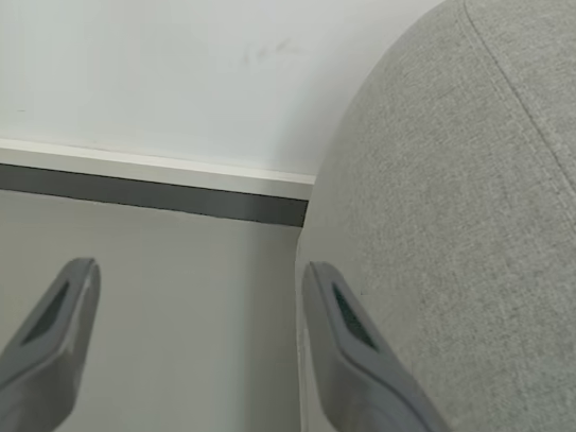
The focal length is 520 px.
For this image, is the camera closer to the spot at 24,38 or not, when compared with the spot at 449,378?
no
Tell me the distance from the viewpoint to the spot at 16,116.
Estimated at 49.9 cm.
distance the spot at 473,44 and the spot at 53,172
My estimate is 44.7 cm.
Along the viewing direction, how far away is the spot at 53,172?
About 54.2 cm from the camera.
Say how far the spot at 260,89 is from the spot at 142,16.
Just about 12.3 cm.
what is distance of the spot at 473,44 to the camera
Depth: 25.3 cm.
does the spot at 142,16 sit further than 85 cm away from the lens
no
